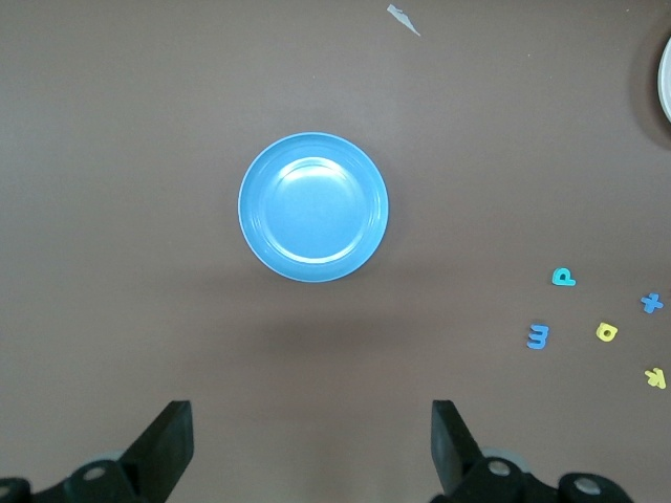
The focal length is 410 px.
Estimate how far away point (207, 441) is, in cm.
61.5
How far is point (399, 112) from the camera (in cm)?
54.1
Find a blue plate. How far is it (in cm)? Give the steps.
Pixel: (312, 203)
Edge pixels: (238, 206), (387, 206)
Size in pixels = 387 - 238 = 149 px
Actual size: about 19.7 cm
Depth = focal length * actual size / size in pixels = 410 * 19.7 / 149 = 54.2 cm
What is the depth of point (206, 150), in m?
0.541
